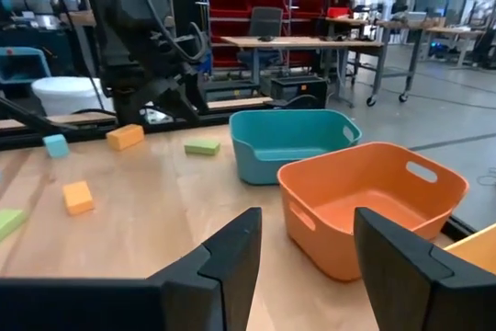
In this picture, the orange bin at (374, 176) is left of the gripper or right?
Right, judging by the image.
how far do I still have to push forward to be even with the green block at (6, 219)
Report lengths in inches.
The green block at (6, 219): 8.6 in.
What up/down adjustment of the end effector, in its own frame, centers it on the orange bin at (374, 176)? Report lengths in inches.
The up/down move of the end effector in its own frame that lines it up with the orange bin at (374, 176) is 4.5 in down.
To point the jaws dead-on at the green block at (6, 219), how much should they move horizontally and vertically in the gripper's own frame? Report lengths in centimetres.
Aligning the claw with the green block at (6, 219) in the gripper's frame takes 34.2 cm left and 12.9 cm down.
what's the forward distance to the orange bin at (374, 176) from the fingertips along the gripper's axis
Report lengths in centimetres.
31.9 cm from the fingertips.
